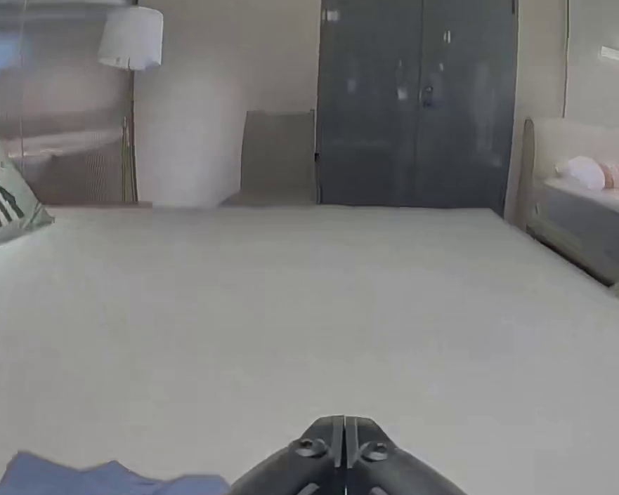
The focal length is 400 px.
nearer item, the point at x=594, y=283 vs the point at x=293, y=199:
point at x=594, y=283
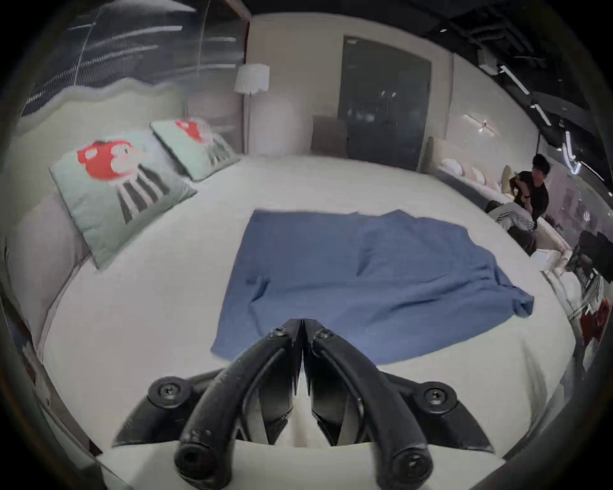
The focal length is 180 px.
nearer item, the point at x=404, y=115 vs the point at x=189, y=328:
point at x=189, y=328
